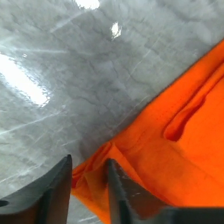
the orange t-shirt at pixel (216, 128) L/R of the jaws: Right.
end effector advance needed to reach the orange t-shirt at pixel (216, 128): 3 cm.
